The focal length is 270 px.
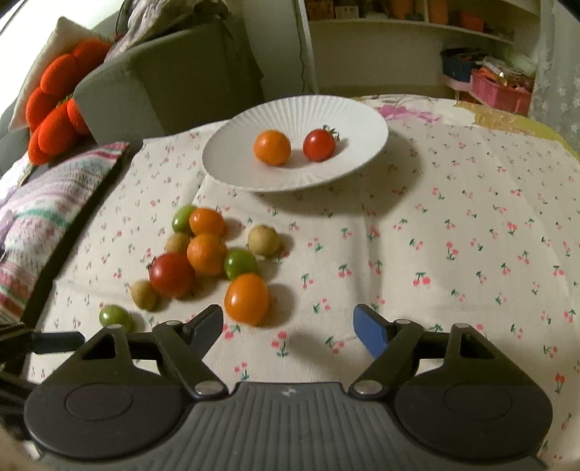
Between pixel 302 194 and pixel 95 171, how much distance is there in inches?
14.28

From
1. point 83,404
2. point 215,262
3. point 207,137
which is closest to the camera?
point 83,404

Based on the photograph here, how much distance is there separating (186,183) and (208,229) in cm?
12.4

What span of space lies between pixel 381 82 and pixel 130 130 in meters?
1.141

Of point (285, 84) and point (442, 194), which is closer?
point (442, 194)

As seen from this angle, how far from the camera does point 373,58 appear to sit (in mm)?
973

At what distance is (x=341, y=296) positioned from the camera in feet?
0.638

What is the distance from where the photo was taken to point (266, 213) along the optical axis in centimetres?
26.6

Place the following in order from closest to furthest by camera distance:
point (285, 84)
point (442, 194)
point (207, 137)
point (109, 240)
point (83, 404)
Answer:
point (83, 404), point (442, 194), point (109, 240), point (207, 137), point (285, 84)

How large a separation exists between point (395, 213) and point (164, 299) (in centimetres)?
22.8

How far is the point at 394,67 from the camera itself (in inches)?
39.15

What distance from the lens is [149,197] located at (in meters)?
0.333

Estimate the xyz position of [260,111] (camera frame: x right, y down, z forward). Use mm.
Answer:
(-39, -190, 343)

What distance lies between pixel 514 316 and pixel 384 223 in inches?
5.67

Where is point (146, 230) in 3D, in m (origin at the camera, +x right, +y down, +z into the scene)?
(-0.169, -0.019, 0.289)

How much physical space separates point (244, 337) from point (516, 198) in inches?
12.44

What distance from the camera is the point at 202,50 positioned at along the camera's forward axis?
49.7 cm

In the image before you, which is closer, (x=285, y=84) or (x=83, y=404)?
(x=83, y=404)

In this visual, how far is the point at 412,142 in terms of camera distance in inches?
12.24

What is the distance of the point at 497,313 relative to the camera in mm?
154

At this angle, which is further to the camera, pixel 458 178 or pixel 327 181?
pixel 458 178

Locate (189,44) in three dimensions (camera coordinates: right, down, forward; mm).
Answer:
(-221, -450, 443)

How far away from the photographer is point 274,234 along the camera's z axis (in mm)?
223
